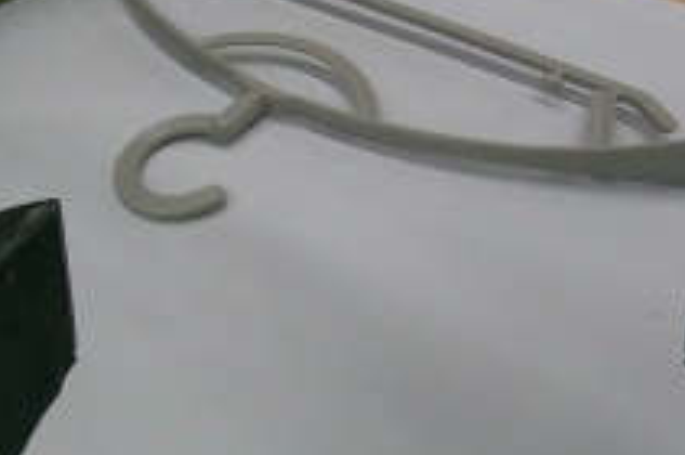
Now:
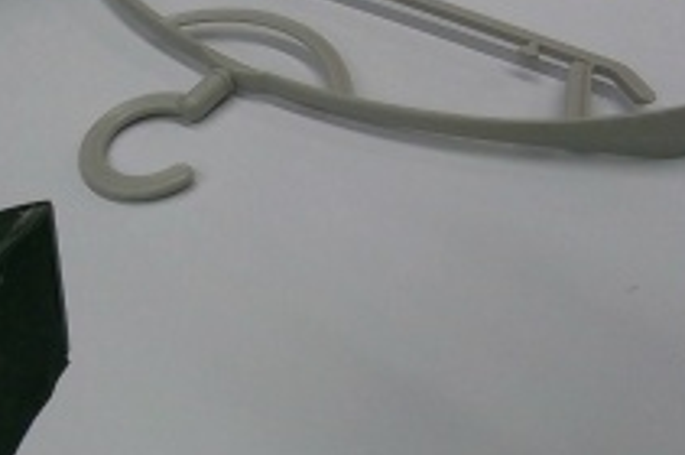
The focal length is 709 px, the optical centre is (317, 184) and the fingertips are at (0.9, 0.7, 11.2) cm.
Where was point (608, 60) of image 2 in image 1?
[632, 89]
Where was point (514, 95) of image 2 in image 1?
[539, 122]
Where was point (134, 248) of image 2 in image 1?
[168, 266]
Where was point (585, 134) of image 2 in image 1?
[609, 162]
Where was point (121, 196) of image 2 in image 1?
[155, 215]
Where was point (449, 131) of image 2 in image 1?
[476, 157]
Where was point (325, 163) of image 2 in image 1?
[354, 186]
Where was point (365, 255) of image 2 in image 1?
[392, 276]
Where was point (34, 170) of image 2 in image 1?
[68, 189]
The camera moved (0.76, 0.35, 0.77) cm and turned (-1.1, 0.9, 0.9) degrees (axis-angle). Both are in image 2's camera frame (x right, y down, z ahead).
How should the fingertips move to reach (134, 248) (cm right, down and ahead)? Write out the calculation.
Match in image 1: (168, 266)
Lens distortion: small
Without the rotation = (168, 266) rotated by (1.1, -0.9, -0.9) degrees = (158, 255)
Disparity in x = 158 - 134 = 24 px
Pixels from centre = 158 - 317 = -159 px
Depth = (focal length * move right - pixels from centre * move ahead) / disparity = (709 * 0.76 - (-159) * 0.77) / 24 = (538.84 - (-122.43)) / 24 = 661.27 / 24 = 27.6 cm
Right of the camera = (x - centre x) * depth / focal length = (134 - 317) * 27.6 / 709 = -7.1 cm
Down from the camera = (y - centre y) * depth / focal length = (248 - 184) * 27.6 / 709 = 2.5 cm
Offset = (right, down, depth) - fingertips = (-7.1, 2.5, 27.6) - (0.9, 0.7, 11.2) = (-8.0, 1.8, 16.4) cm
Between the fingers? no
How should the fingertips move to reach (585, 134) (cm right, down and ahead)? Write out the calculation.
Match in image 1: (609, 162)
Lens distortion: small
Without the rotation = (609, 162) rotated by (1.1, -0.9, -0.9) degrees = (596, 144)
Disparity in x = 596 - 585 = 11 px
Pixels from centre = 596 - 317 = 279 px
Depth = (focal length * move right - pixels from centre * move ahead) / disparity = (709 * 0.76 - 279 * 0.77) / 11 = (538.84 - 214.83) / 11 = 324.01 / 11 = 29.5 cm
Right of the camera ~ 11.3 cm
Down from the camera ~ -2.1 cm
Offset = (right, down, depth) - fingertips = (11.3, -2.1, 29.5) - (0.9, 0.7, 11.2) = (10.4, -2.8, 18.3) cm
Between the fingers? no
